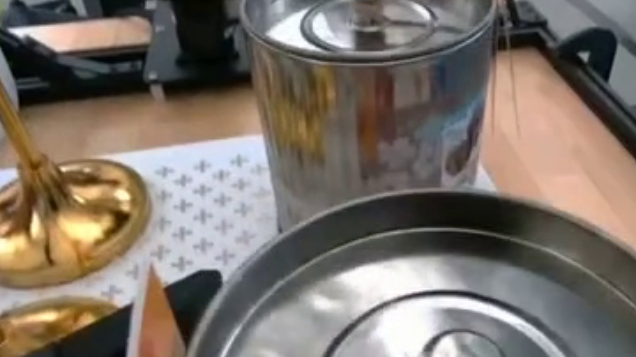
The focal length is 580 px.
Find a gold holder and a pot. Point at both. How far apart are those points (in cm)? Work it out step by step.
Gold holder: at (52, 228), depth ≈ 21.0 cm
Pot: at (370, 59), depth ≈ 14.5 cm
Difference in the image plane ≈ 12.7 cm
Depth difference = 21.0 − 14.5 = 6.5 cm
Straight-line distance = √(difference in the image plane² + depth difference²) = √(12.7² + 6.5²) = 14.3 cm
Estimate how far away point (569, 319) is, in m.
0.091
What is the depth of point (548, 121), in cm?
55.1
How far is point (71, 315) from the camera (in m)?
0.182
